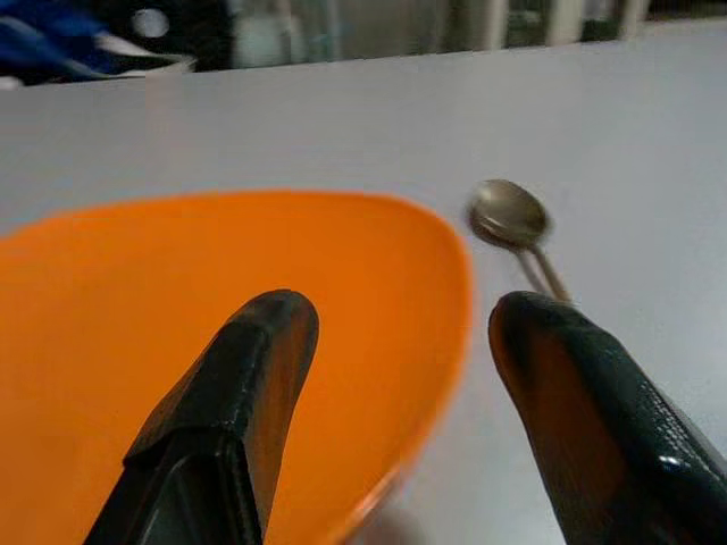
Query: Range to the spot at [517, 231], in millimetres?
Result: 229mm
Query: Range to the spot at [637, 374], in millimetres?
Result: 67mm
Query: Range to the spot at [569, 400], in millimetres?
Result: 69mm
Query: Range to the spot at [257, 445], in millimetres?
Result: 66mm
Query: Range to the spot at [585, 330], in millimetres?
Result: 75mm
